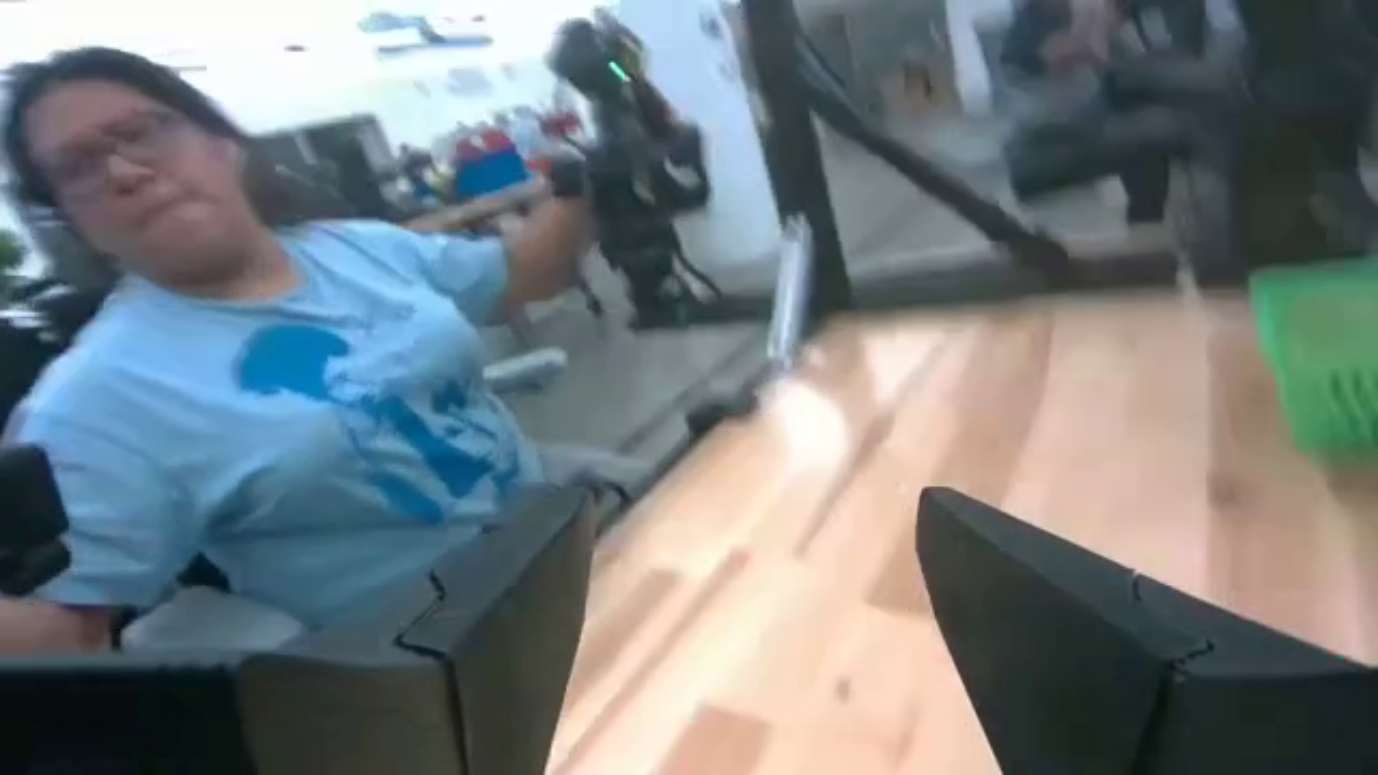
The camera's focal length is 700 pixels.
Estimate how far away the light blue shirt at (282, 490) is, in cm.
70.7
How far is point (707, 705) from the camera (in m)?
0.309
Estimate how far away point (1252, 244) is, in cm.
51.6
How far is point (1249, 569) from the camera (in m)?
0.292
